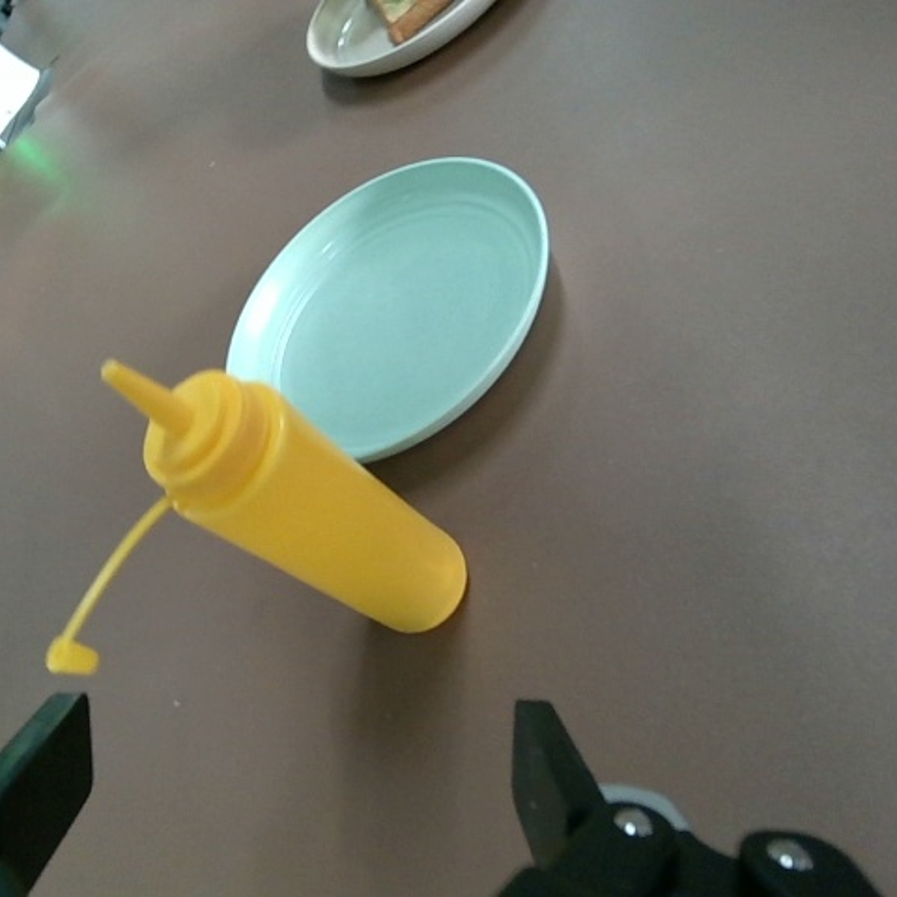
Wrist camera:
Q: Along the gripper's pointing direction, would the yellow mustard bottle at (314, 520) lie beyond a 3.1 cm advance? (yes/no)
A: Yes.
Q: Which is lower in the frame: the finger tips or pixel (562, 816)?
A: Pixel (562, 816).
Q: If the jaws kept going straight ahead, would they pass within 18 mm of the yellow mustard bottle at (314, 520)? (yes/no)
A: No.
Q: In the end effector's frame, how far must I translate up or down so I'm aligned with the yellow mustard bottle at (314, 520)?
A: 2.9 cm up.
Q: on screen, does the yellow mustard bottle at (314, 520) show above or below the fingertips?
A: Above.
